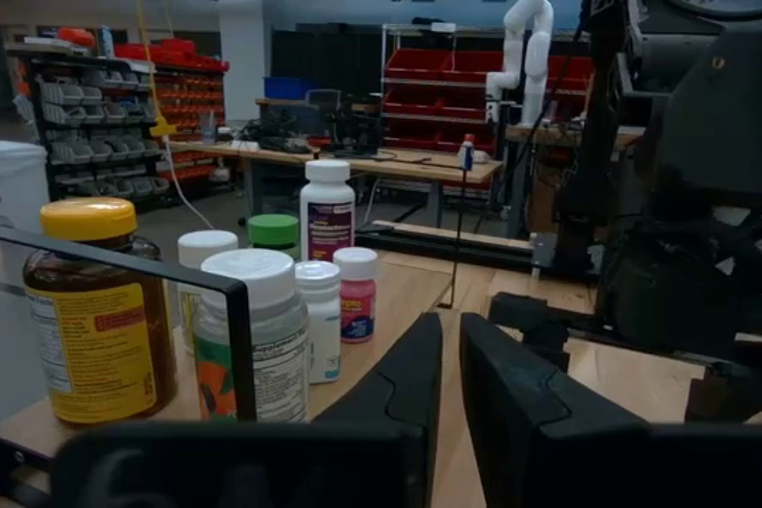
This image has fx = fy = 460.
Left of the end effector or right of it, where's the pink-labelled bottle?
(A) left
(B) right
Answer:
(A)
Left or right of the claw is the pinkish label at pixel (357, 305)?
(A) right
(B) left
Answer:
(B)
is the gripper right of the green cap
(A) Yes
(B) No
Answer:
(A)
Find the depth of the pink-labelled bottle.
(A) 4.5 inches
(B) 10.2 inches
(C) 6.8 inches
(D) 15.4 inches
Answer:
(D)
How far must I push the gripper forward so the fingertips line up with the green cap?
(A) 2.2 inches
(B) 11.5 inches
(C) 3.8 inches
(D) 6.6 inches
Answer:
(B)
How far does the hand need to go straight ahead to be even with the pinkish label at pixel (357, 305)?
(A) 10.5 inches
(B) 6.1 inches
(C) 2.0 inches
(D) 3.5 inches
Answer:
(A)
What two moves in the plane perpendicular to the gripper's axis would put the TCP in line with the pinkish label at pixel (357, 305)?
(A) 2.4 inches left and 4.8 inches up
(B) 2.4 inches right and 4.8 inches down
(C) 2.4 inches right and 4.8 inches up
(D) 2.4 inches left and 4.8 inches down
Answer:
(D)
